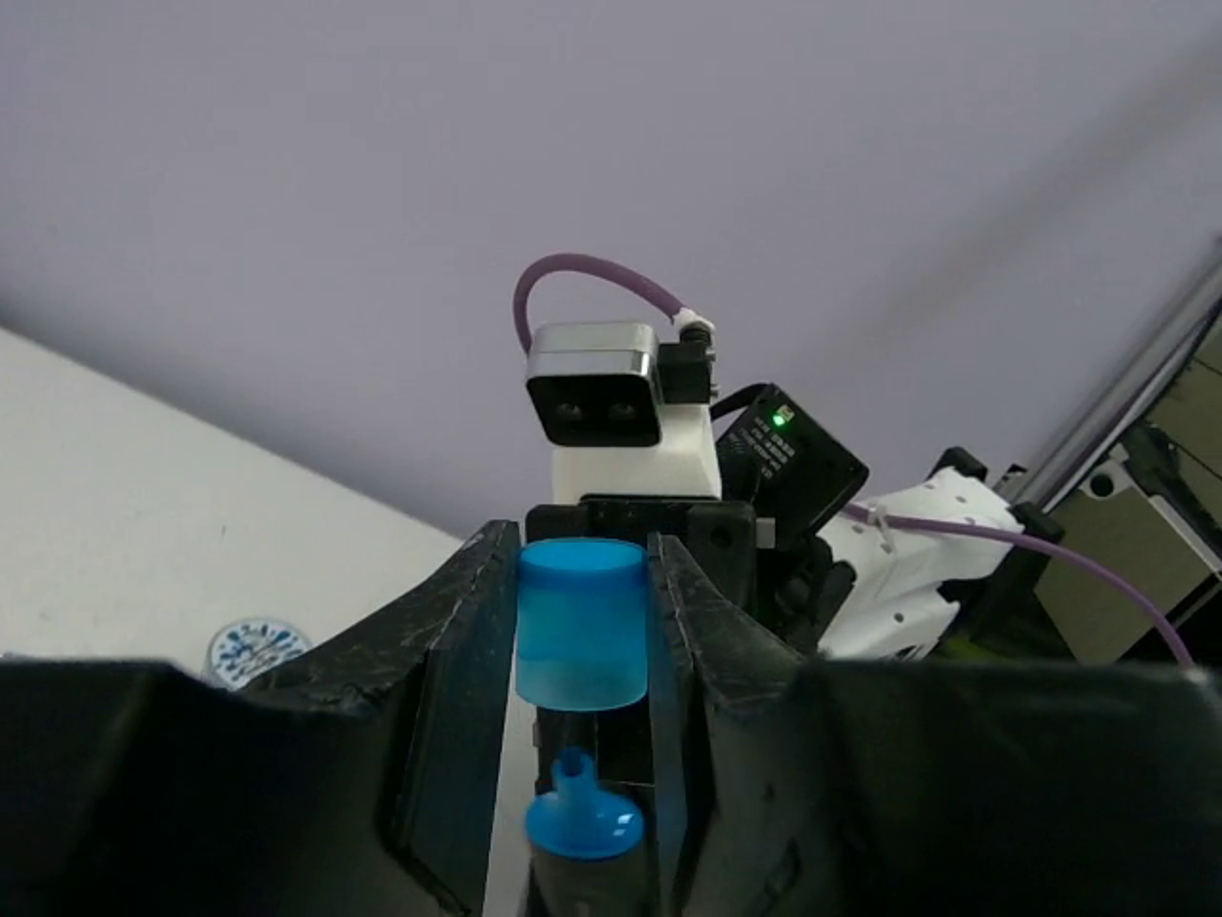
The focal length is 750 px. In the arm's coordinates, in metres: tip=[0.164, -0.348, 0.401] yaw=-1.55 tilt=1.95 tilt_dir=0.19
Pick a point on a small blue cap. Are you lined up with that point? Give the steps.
Small blue cap: pixel (566, 564)
Spot straight below the gripper: below the picture
Offset right in the picture ≈ -0.004 m
Offset up in the picture ≈ -0.016 m (measured parallel to the ground, though from here the point appears above the landing spot)
Picture right, in the arm's axes = (cos(yaw), sin(yaw)) = (cos(-1.55), sin(-1.55)) = (0.021, -1.000)
Picture up, in the arm's axes = (-sin(yaw), cos(yaw)) = (1.000, 0.021)
Move = offset right × picture right + offset up × picture up = -0.004 × (0.021, -1.000) + (-0.016) × (1.000, 0.021) = (-0.016, 0.004) m
Goal = tip + move = (0.164, -0.348) + (-0.016, 0.004) = (0.148, -0.344) m
Distance to move = √((-0.016)² + 0.004²) = 0.016 m
Lined up (within 0.02 m)? 0.016 < 0.02, so yes
